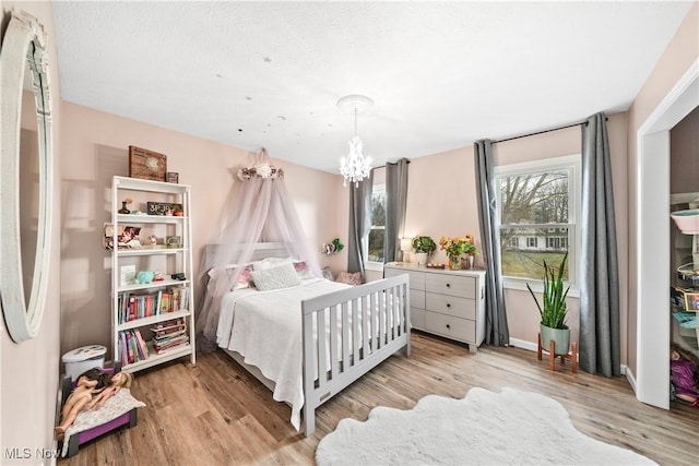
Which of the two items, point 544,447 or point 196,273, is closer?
point 544,447

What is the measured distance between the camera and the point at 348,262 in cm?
449

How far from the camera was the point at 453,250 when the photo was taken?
3170 millimetres

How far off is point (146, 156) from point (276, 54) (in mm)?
1776

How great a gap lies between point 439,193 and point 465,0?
8.12 feet

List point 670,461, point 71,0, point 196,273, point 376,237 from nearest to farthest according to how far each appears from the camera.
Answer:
point 71,0 < point 670,461 < point 196,273 < point 376,237

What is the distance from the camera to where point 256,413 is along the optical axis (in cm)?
194

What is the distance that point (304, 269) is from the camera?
3555 millimetres

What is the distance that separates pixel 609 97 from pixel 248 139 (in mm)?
3519

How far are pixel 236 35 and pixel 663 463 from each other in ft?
11.6

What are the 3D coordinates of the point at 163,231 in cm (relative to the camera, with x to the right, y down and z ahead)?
(-203, -1, 281)

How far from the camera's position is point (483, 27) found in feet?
4.69

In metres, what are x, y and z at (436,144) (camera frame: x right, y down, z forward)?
(1.11, -1.13, 3.29)

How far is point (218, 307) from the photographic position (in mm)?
2779

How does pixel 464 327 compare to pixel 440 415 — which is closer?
pixel 440 415

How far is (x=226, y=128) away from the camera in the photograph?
2791 millimetres

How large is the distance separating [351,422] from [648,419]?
6.98ft

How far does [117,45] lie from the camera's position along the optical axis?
157 centimetres

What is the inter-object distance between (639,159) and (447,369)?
2.37m

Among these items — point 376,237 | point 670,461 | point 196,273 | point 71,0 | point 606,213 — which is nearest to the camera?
point 71,0

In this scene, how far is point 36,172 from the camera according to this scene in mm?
862

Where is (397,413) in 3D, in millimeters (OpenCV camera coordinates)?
(351, 1330, 1904)

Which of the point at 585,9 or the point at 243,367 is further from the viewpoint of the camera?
the point at 243,367
